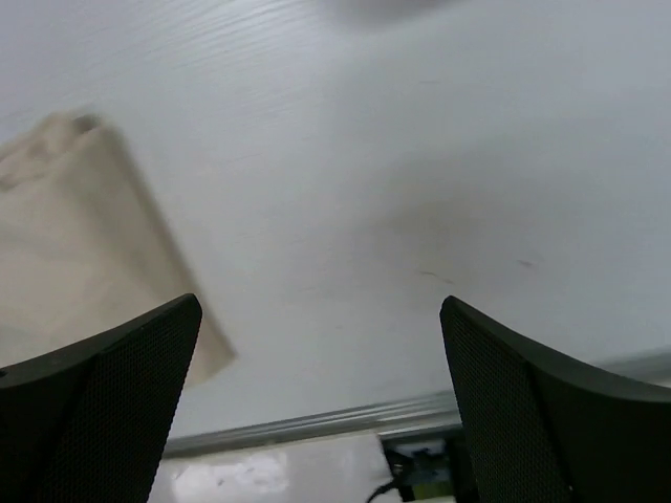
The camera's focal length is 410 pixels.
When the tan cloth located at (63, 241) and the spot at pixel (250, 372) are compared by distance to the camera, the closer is the tan cloth located at (63, 241).
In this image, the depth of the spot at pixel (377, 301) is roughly 38.9 centimetres.
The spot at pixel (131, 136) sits 34.0 centimetres from the camera.
